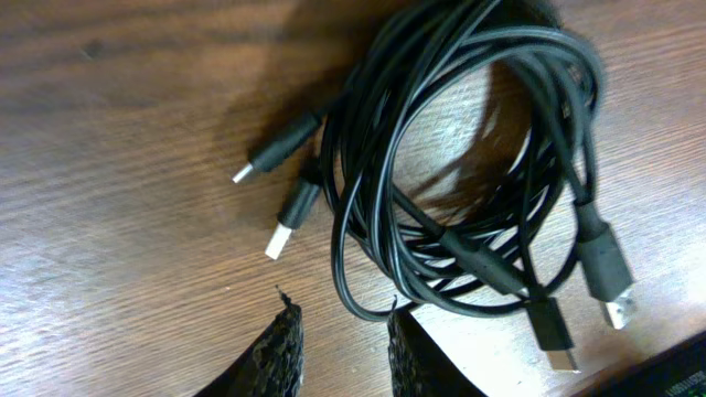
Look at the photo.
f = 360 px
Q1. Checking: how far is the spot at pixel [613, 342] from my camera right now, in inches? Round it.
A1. 11 in

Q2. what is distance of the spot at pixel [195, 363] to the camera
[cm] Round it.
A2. 13 cm

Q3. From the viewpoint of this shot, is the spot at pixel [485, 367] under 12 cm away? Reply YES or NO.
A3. NO

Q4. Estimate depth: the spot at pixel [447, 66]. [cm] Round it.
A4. 10 cm

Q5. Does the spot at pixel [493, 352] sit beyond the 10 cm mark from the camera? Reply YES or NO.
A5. YES

